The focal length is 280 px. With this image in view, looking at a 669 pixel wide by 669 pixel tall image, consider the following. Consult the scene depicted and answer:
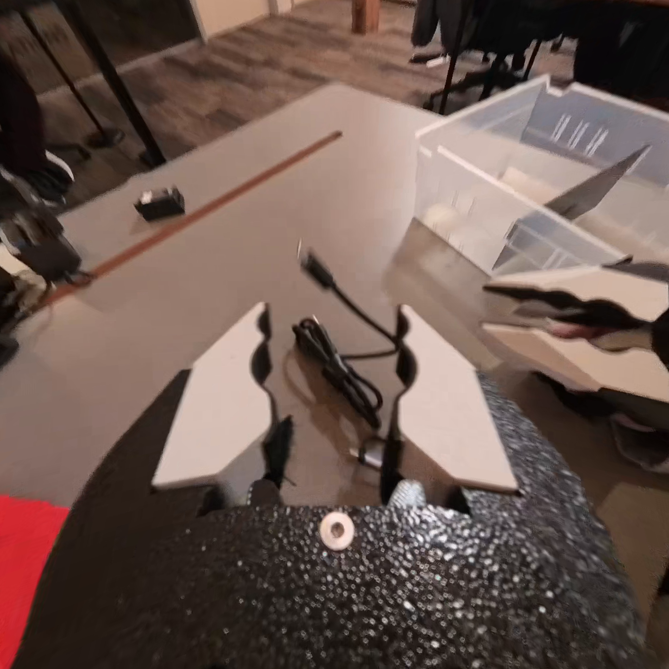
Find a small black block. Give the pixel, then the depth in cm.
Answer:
(161, 204), 40.5 cm

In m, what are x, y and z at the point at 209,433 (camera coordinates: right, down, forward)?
(-0.031, 0.025, 0.071)

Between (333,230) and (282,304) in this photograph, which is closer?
(282,304)

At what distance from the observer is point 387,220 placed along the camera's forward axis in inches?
15.33

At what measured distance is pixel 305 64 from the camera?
8.077 feet

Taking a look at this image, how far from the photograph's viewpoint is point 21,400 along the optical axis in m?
0.287

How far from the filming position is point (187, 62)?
2657 millimetres

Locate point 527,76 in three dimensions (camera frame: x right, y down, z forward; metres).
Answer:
(1.261, -1.681, 1.853)

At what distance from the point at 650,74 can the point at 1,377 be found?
2111 mm

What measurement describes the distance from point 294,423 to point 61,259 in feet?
1.210

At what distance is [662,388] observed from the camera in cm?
14.8

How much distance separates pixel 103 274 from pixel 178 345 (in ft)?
0.562

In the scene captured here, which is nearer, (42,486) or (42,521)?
(42,521)

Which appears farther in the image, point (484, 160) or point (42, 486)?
point (484, 160)

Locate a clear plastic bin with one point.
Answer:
(508, 161)

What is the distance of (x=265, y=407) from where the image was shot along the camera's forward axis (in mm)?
78

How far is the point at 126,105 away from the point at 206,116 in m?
0.793

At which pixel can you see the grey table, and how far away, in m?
[215,288], 0.346 m

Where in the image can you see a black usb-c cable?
(336, 369)

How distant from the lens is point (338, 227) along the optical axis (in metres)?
0.387

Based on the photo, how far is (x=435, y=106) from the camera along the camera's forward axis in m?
1.931
